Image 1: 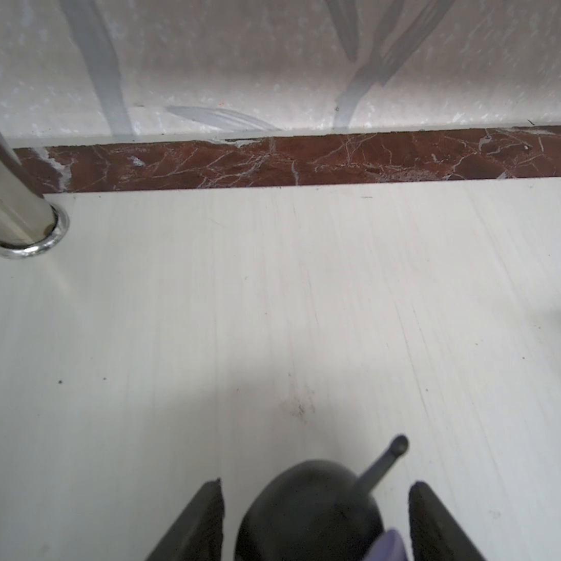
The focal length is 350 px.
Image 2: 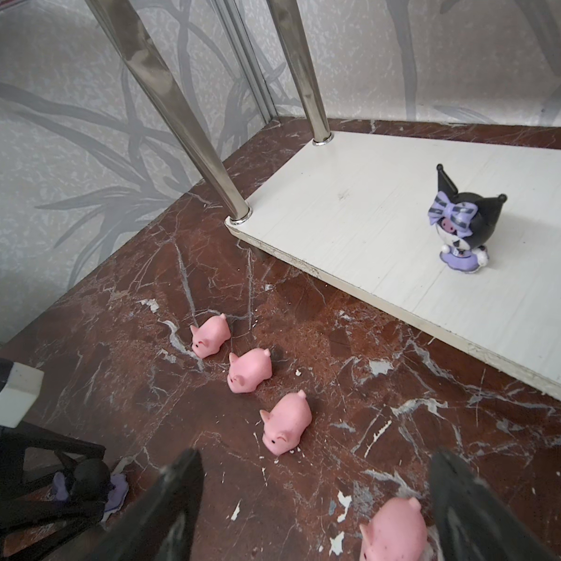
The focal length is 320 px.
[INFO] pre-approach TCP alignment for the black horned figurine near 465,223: 3.8 inches to the right, 1.2 inches up.
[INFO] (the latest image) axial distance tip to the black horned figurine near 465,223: 4.9 inches.
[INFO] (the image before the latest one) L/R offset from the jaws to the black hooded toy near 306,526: 0.1 inches to the left.
